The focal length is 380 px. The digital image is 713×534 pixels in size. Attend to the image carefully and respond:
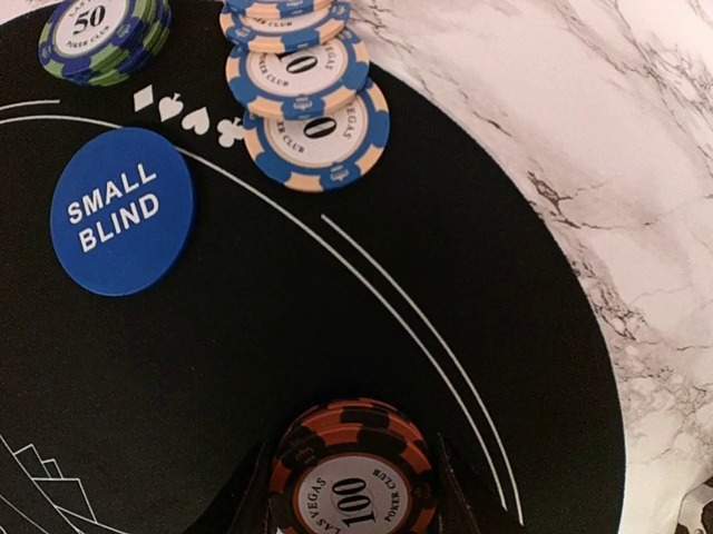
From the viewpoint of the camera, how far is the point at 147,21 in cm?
8.7

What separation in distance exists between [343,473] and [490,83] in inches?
4.70

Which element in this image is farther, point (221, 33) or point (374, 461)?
point (221, 33)

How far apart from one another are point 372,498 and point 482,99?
0.116 m

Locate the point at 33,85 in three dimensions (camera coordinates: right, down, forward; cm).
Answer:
(-11.3, -6.5, 9.6)

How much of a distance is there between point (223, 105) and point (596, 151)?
0.123 meters

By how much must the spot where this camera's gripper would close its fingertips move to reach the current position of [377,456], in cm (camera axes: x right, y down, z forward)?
(0.5, -0.9, -1.6)

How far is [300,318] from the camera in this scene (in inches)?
3.90

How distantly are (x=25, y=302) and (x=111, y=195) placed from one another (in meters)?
0.049

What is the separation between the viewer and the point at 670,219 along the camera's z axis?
0.369 ft

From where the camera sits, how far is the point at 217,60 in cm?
10.1

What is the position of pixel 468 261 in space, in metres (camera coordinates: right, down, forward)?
(0.033, -0.001, 0.103)

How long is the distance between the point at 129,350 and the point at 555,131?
0.487 feet

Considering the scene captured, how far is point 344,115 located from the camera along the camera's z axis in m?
0.099

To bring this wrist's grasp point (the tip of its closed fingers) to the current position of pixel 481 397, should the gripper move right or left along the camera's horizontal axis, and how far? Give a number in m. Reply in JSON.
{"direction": "right", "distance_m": 0.037}

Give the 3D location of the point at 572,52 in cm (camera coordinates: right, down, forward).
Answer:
(8.5, -8.0, 11.3)

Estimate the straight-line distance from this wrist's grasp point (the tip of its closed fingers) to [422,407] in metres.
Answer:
0.024

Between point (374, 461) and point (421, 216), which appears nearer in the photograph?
point (374, 461)

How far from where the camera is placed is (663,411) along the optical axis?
0.109 m

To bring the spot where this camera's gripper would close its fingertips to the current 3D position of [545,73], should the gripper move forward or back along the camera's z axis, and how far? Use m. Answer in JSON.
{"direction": "forward", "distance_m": 0.017}

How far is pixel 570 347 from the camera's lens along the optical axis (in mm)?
104

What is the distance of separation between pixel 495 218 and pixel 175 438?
0.366ft

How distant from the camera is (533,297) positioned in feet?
0.341

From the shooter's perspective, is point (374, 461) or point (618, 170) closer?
point (374, 461)

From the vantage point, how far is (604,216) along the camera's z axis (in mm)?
110
